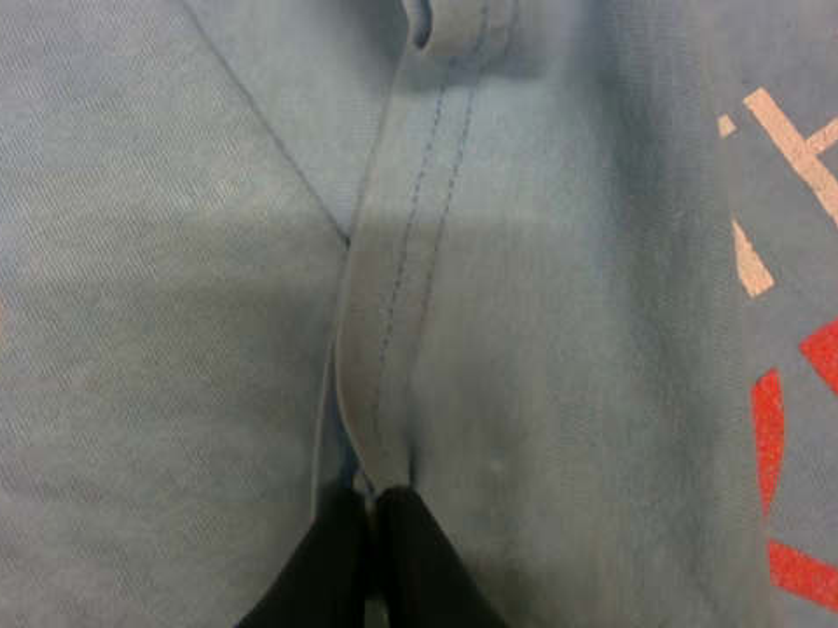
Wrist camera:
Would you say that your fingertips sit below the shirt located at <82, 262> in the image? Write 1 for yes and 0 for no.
1
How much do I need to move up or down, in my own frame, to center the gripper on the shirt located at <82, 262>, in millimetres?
36 mm up
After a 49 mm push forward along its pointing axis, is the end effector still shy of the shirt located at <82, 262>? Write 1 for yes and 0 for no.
0
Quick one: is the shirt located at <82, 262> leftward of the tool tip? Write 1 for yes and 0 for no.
1
